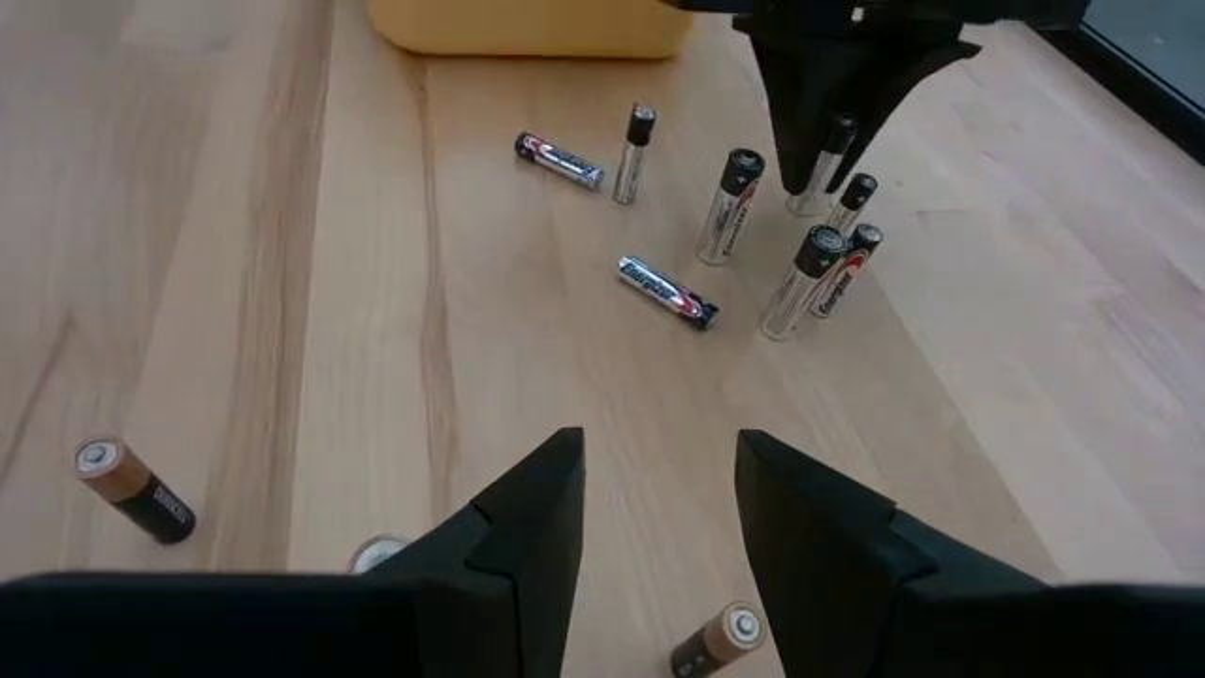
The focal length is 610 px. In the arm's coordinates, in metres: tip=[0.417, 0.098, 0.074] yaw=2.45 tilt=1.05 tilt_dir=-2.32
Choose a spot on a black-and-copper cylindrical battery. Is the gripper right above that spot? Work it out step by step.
Black-and-copper cylindrical battery: at (110, 469)
Where the gripper would land: (616, 589)
Error right in the picture ≈ -0.114 m
Error up in the picture ≈ 0.004 m
Picture right, in the arm's axes = (cos(yaw), sin(yaw)) = (cos(2.45), sin(2.45)) = (-0.770, 0.638)
Picture up, in the arm's axes = (-sin(yaw), cos(yaw)) = (-0.638, -0.770)
Move = error right * picture right + error up * picture up = -0.114 * (-0.770, 0.638) + 0.004 * (-0.638, -0.770) = (0.085, -0.076) m
Target = tip + move = (0.417, 0.098) + (0.085, -0.076) = (0.502, 0.022) m
Distance to move = sqrt(0.085^2 + (-0.076)^2) = 0.114 m
Lined up (within 0.02 m)? 0.114 >= 0.02, so no
